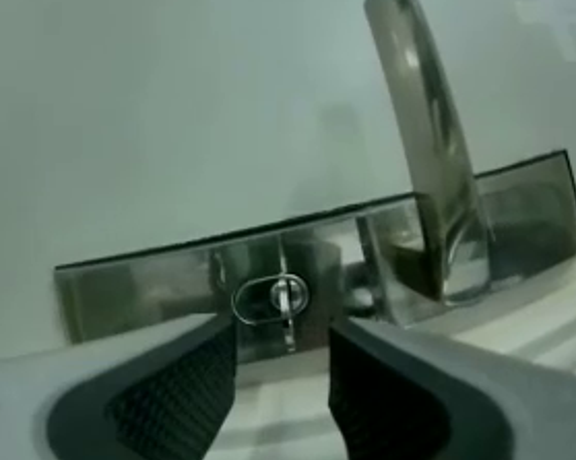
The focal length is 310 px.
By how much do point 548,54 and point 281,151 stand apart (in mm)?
207

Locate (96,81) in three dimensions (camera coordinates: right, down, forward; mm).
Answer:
(-123, -89, 162)

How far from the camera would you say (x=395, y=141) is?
0.165 metres

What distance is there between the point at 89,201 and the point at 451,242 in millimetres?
184

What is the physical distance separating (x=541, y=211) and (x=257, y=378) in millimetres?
188

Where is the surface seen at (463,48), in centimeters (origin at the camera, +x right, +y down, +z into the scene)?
(11.5, -11.1, 16.2)

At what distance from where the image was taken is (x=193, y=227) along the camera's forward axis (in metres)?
0.166

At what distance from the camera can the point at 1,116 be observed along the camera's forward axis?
16.2 cm

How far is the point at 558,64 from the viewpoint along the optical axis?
16.2cm

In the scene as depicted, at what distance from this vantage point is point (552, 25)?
160mm

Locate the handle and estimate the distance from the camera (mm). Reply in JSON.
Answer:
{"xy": [422, 128], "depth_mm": 103}

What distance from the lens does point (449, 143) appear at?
10.0 centimetres

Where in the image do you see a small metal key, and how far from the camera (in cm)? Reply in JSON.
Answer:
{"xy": [275, 300], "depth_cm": 15.8}

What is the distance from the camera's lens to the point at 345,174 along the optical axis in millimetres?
165

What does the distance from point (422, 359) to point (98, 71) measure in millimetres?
221

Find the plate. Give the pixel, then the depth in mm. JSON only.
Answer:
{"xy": [135, 289], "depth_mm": 161}

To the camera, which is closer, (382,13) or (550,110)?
(382,13)

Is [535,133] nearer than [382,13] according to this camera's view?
No

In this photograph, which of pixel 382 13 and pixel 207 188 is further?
pixel 207 188

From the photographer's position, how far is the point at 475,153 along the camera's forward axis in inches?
6.51
